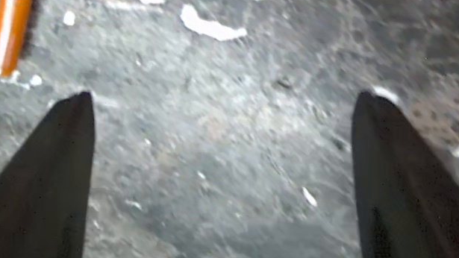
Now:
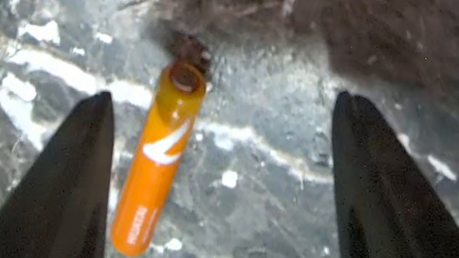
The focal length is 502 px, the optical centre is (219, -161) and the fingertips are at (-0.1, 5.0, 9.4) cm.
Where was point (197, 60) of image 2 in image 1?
out of view
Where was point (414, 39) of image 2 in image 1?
out of view
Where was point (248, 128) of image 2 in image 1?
out of view
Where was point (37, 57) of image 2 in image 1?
out of view
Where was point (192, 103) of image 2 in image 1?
out of view
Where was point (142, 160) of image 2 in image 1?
out of view
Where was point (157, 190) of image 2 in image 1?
[14, 18]
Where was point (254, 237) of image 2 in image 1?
[90, 62]
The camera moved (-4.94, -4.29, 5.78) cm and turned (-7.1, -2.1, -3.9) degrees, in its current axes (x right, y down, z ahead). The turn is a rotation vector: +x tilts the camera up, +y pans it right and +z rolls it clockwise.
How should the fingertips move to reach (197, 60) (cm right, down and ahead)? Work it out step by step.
In image 1: out of view, so can't triangulate
Estimated depth ≈ 11.3 cm
Right of the camera ≈ -0.5 cm
Down from the camera ≈ 4.6 cm
From the fingertips = (right, down, depth) - fingertips = (-0.5, 4.6, 11.3) - (-0.1, 5.0, 9.4) = (-0.4, -0.4, 1.9) cm
Between the fingers? no
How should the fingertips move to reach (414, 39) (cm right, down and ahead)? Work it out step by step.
In image 1: out of view, so can't triangulate
Estimated depth ≈ 10.2 cm
Right of the camera ≈ 4.0 cm
Down from the camera ≈ 3.8 cm
From the fingertips = (right, down, depth) - fingertips = (4.0, 3.8, 10.2) - (-0.1, 5.0, 9.4) = (4.1, -1.2, 0.8) cm
Between the fingers? maybe
